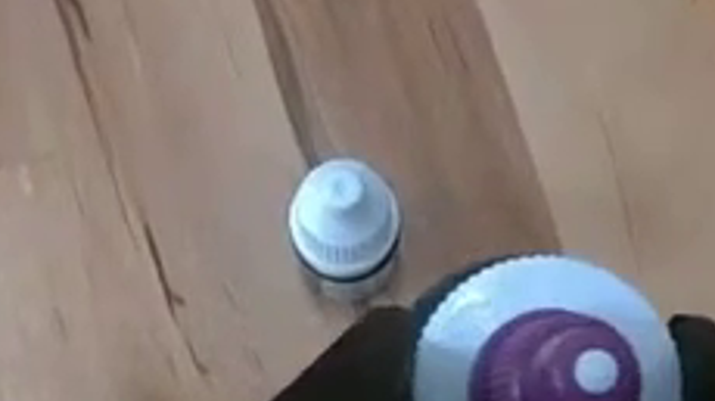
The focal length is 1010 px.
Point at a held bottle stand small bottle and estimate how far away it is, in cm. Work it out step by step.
Location: (349, 219)
Opposite edges: (290, 230), (399, 230)
Apparent size = 399 - 290 = 109 px
Real size ≈ 1.8 cm
Distance = focal length * real size / apparent size = 1010 * 1.8 / 109 = 16.7 cm
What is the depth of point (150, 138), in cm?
19.6
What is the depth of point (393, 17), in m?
0.206
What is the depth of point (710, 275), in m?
0.199
